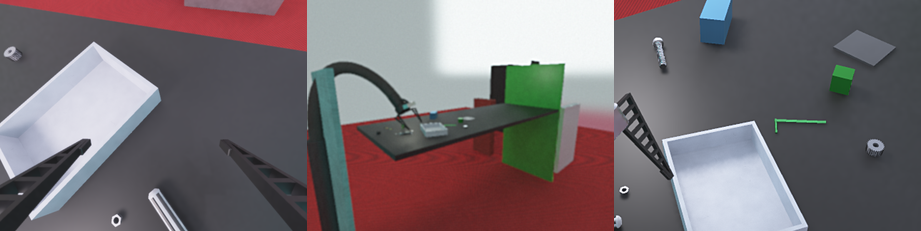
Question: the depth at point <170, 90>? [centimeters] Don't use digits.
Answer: Nineteen centimetres.

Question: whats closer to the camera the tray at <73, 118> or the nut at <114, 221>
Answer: The nut.

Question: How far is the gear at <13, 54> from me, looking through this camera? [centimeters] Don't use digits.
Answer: Twenty-six centimetres.

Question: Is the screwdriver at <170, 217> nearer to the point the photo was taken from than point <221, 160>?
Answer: Yes.

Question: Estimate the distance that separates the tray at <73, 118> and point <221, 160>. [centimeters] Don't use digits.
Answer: Twenty centimetres.

